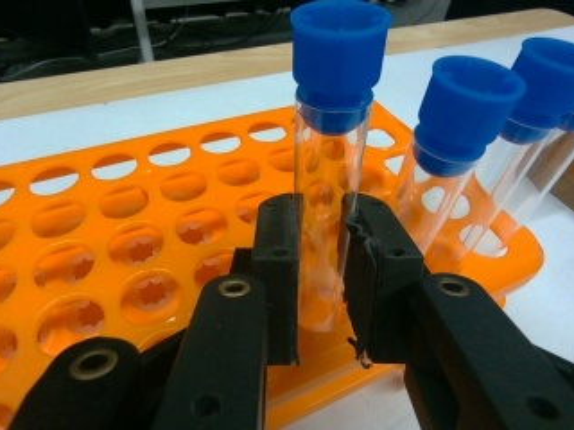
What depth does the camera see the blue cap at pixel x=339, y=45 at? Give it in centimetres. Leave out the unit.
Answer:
5.4
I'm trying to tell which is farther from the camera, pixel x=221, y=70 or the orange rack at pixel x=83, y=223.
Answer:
pixel x=221, y=70
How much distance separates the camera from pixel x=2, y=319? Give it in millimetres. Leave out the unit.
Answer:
109
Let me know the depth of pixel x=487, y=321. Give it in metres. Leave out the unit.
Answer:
0.063
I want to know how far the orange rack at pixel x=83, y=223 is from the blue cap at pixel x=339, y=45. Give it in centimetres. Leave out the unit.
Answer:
11.7
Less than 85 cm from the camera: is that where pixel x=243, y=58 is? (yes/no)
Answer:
yes
